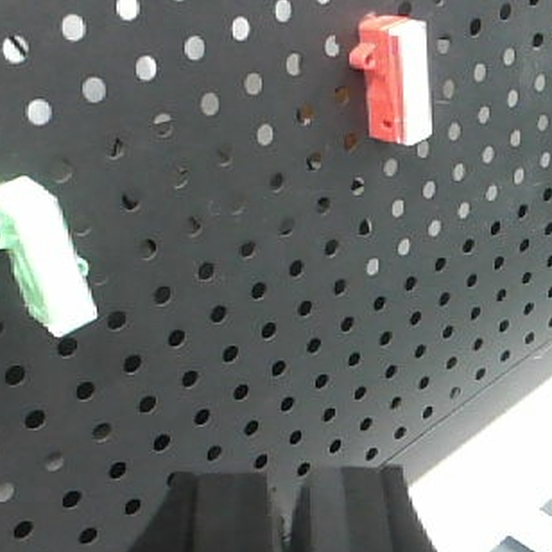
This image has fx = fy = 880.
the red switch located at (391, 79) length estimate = 0.04 m
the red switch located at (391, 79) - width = 0.02 m
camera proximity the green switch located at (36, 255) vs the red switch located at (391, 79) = the green switch
